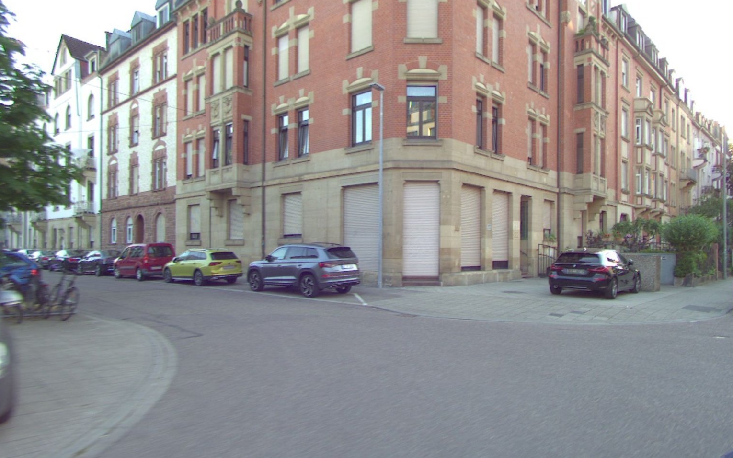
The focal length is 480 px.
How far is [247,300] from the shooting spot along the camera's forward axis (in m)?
13.7

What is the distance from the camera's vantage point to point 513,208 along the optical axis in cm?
2175

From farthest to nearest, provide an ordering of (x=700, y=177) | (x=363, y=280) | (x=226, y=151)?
(x=700, y=177) → (x=226, y=151) → (x=363, y=280)

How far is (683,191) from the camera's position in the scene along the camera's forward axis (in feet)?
158

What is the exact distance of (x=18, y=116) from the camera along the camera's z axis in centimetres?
992

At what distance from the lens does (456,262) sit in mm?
18021

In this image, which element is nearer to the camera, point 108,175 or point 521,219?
point 521,219

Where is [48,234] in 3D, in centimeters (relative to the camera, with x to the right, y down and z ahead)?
(-3037, 52, 4303)

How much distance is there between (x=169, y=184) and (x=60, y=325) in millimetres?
21431

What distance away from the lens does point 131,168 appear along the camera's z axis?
106 feet

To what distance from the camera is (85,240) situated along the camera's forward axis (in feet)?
123

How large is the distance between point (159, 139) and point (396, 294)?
21456 millimetres

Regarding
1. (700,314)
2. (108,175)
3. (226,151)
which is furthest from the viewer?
(108,175)

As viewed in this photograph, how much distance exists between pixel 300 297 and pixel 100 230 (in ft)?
91.0

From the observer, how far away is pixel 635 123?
120 ft

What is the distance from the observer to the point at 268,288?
17.2 metres

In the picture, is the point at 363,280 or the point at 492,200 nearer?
the point at 363,280

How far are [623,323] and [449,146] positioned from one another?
9209mm

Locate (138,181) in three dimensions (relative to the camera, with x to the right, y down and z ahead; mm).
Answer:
(-15563, -3098, 31314)

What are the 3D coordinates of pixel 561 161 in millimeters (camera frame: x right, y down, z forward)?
(10002, -3342, 25622)

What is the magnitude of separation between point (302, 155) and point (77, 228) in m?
27.8

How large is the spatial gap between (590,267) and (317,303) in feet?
26.3
